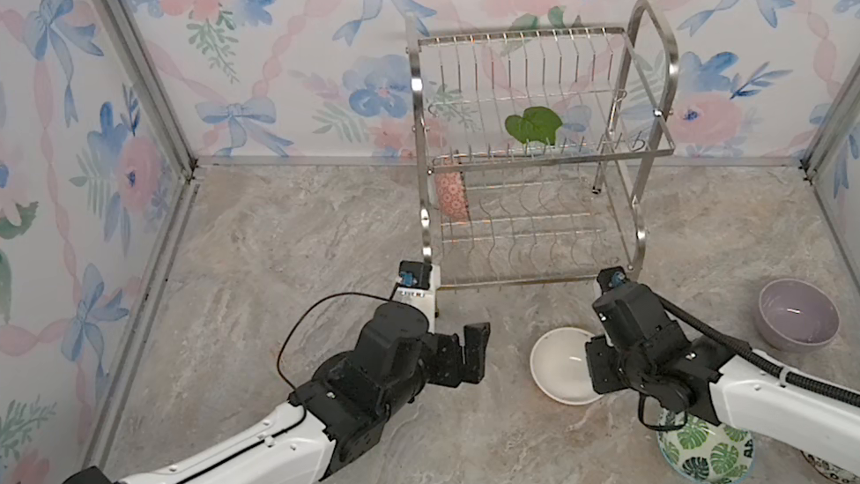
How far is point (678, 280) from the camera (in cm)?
107.2
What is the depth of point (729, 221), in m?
1.149
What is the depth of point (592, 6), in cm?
103.0
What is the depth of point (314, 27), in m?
1.054
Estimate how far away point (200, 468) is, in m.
0.497
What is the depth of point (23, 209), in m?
0.812
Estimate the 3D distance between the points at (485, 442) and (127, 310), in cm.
62.9
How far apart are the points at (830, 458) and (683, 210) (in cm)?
68.2
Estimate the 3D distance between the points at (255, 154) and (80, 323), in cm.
44.8
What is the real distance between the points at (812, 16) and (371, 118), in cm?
74.9
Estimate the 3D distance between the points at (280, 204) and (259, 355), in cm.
29.8
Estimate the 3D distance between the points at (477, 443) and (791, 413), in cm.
45.6
